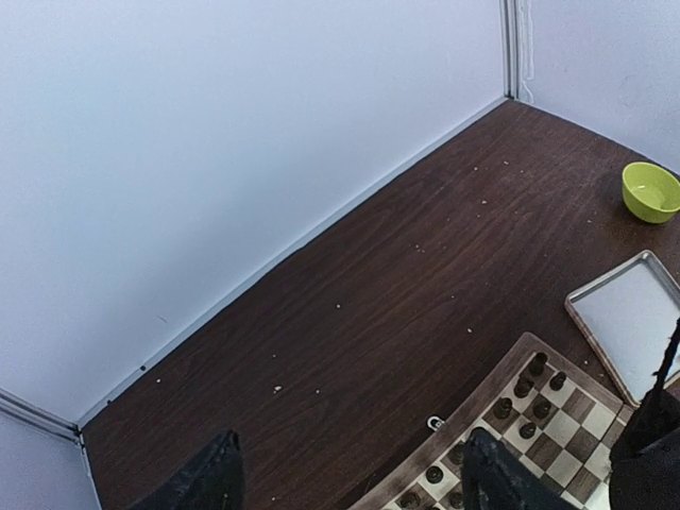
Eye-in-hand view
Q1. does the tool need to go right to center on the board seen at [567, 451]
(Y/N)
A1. Y.

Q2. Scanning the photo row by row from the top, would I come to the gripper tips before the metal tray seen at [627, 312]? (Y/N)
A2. N.

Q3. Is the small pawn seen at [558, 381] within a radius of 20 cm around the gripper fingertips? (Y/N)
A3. N.

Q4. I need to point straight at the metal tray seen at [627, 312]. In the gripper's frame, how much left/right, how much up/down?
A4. You'd move 35.1 cm right and 11.7 cm down.

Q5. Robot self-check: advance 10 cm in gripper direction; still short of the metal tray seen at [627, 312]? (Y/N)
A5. Y.

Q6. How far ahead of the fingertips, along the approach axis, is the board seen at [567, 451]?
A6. About 11.7 cm.

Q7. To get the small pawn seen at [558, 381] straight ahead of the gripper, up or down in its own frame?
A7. Shift down.

